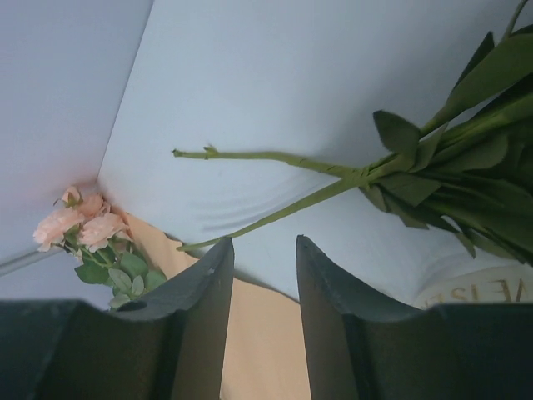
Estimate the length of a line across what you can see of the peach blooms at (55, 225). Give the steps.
True span ≈ 3.4 cm
Opposite edges: (49, 216), (63, 235)
Span in the image = √((63 - 49)² + (235 - 216)²) = 24 px
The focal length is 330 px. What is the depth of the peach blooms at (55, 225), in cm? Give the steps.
Distance = focal length × true span / span in the image = 330 × 3.4 / 24 = 46.8 cm
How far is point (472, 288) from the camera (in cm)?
14.6
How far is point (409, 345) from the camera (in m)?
0.044
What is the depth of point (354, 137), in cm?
16.8
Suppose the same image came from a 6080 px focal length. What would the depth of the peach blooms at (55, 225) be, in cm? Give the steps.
Distance = focal length × true span / span in the image = 6080 × 3.4 / 24 = 861.3 cm
